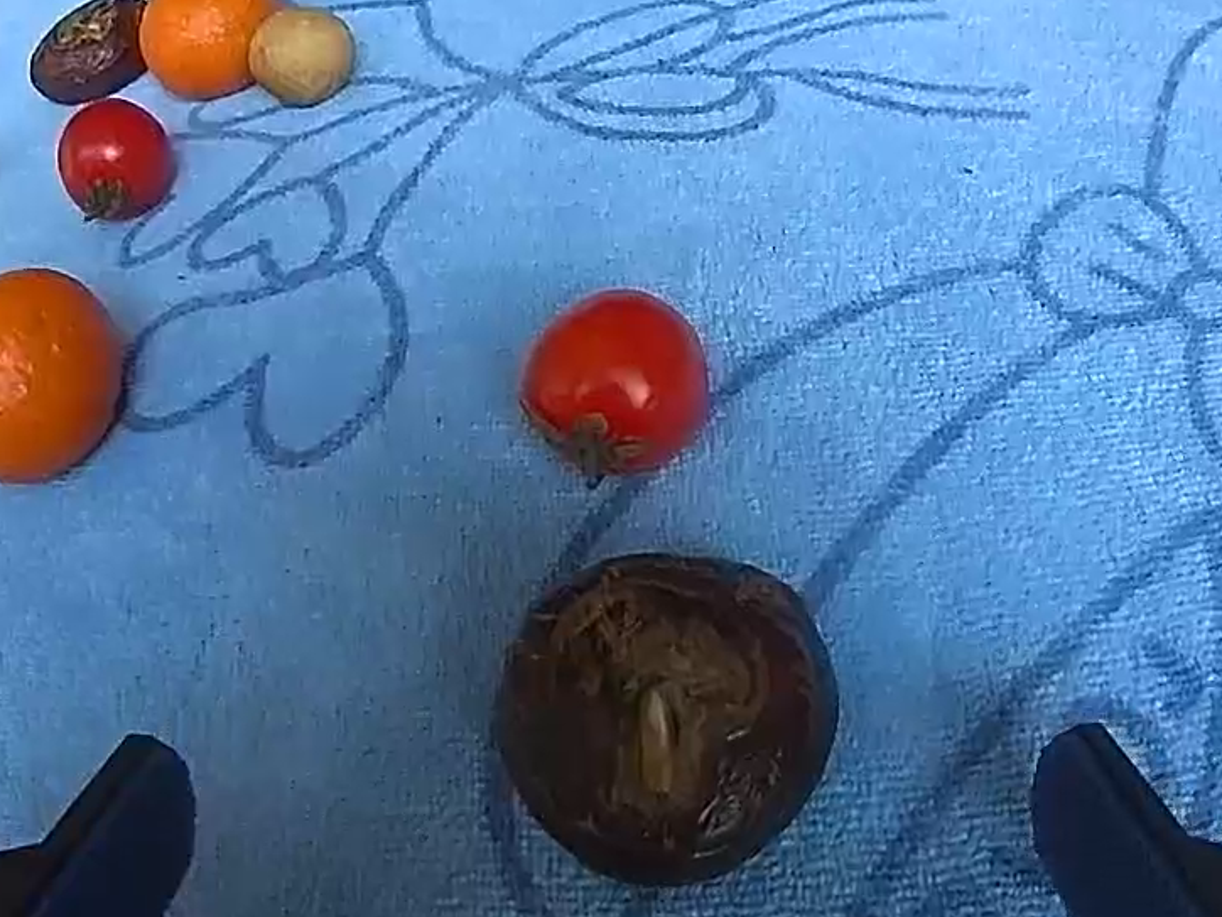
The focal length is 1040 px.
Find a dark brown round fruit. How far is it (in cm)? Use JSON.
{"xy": [662, 727], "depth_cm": 10.8}
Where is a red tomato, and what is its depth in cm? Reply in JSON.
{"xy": [615, 375], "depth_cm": 14.6}
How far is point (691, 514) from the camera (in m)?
0.152
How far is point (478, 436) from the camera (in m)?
0.166
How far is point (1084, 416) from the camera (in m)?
0.153
